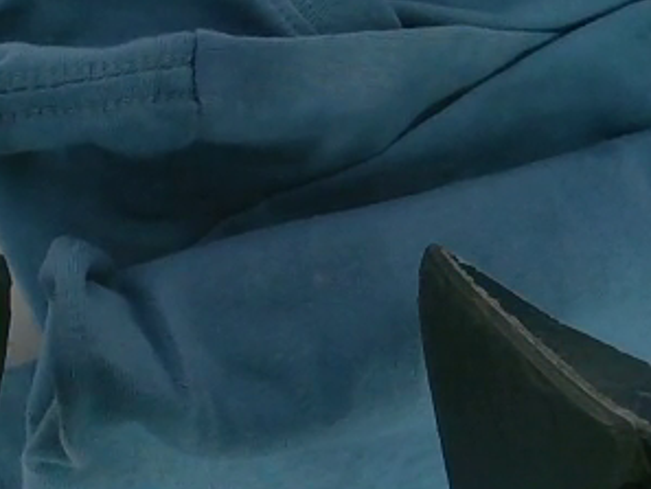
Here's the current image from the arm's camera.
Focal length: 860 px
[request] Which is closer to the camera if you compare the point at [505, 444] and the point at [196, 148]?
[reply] the point at [505, 444]
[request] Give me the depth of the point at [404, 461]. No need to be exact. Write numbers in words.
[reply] nineteen centimetres
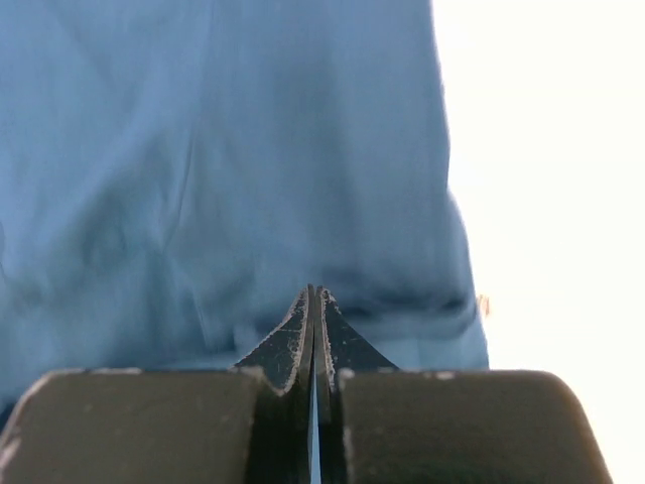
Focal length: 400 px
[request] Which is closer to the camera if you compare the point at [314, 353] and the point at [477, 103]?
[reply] the point at [314, 353]
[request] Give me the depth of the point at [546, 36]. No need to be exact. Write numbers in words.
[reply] seventeen centimetres
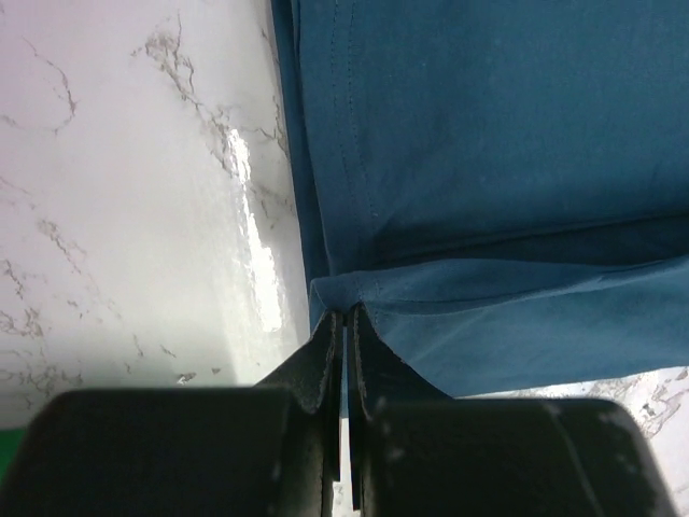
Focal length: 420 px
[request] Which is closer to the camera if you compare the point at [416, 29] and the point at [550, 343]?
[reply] the point at [416, 29]
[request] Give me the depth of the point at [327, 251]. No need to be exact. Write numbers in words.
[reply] eighteen centimetres
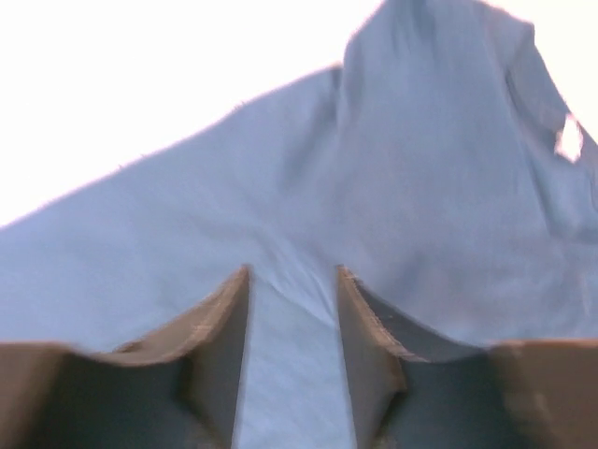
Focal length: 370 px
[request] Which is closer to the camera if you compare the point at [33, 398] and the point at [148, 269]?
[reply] the point at [33, 398]
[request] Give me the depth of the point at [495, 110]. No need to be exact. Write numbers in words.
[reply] twenty-six centimetres
